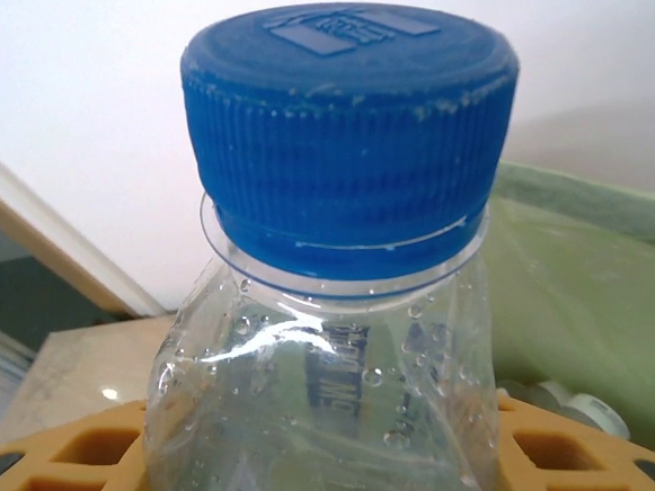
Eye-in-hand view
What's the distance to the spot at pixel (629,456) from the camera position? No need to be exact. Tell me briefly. Looks like 63 mm.
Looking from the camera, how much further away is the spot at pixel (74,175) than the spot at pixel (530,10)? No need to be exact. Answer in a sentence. The spot at pixel (74,175) sits 217 mm further back.
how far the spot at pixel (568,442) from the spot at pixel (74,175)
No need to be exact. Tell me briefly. 639 mm
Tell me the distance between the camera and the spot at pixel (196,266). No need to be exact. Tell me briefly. 693 mm.
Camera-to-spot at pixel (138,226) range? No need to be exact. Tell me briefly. Roughly 640 mm from the viewpoint.
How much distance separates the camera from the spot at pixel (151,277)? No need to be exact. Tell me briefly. Close to 737 mm.
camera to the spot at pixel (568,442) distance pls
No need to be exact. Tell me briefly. About 67 mm.
